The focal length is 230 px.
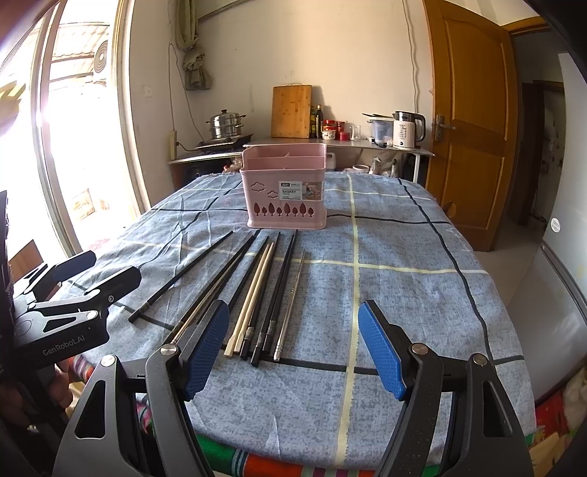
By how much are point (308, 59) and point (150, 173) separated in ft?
4.800

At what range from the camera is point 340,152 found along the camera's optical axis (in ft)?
5.377

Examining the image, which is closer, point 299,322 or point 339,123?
point 299,322

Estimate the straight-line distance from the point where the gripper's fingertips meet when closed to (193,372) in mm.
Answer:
74

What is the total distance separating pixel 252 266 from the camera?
12.44 inches

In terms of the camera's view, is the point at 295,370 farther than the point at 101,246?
No

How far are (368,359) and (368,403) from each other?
0.047 m

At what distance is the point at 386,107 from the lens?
54.24 inches

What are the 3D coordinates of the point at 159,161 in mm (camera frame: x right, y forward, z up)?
(-979, 1374, 625)

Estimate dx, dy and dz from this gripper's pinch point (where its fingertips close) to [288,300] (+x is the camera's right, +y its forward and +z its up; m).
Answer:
(-0.005, 0.132, -0.027)

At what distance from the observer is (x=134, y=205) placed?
1359 mm

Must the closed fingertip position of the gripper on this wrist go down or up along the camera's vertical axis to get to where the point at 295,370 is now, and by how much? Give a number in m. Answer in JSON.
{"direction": "down", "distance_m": 0.077}

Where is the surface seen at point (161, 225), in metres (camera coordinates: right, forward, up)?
(-0.299, 0.456, 0.049)

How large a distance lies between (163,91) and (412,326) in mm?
1928

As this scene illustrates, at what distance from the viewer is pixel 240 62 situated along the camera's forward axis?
1.384 m

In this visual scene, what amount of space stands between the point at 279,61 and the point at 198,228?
170.6 centimetres

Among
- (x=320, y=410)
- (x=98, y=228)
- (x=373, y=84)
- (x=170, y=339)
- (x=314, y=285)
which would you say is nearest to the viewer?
(x=320, y=410)

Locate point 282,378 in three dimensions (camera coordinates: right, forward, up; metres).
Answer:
(-0.008, 0.178, -0.118)

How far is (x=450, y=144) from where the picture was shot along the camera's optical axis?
3.624 feet

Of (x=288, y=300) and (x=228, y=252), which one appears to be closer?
(x=288, y=300)

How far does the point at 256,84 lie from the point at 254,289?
184.0 centimetres

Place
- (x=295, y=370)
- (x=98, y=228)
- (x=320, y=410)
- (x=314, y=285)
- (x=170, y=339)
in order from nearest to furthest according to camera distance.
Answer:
(x=320, y=410) → (x=295, y=370) → (x=170, y=339) → (x=314, y=285) → (x=98, y=228)

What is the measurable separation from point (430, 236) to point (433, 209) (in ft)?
0.454

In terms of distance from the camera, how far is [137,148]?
115.6 centimetres

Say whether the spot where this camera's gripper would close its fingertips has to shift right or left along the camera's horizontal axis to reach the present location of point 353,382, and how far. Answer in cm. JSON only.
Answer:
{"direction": "right", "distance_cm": 5.3}

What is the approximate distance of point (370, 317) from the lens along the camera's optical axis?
9.8 cm

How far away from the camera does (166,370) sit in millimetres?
60
